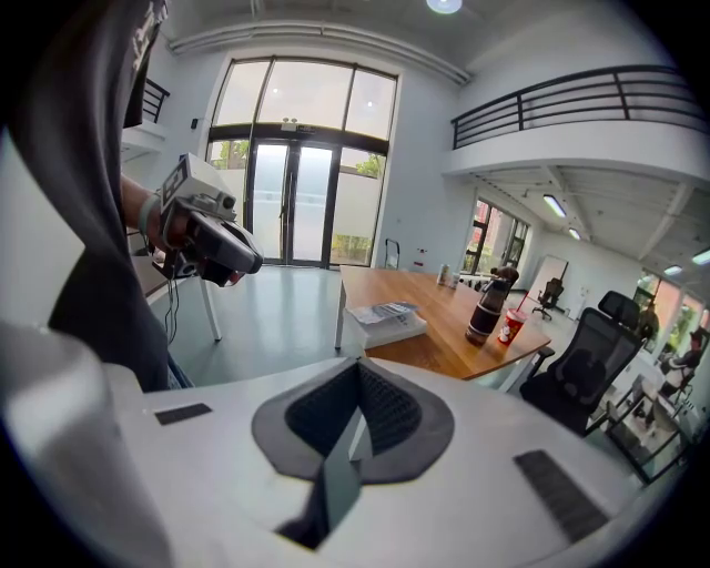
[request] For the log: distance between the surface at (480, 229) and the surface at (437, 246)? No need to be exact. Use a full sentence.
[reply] Between the surface at (480, 229) and the surface at (437, 246), the distance is 192 cm.
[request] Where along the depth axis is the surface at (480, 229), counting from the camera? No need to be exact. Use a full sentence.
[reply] Looking through the camera, the surface at (480, 229) is about 406 cm away.
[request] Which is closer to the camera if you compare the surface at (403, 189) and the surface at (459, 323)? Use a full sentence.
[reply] Of the two, the surface at (403, 189) and the surface at (459, 323), the one nearest the camera is the surface at (459, 323).
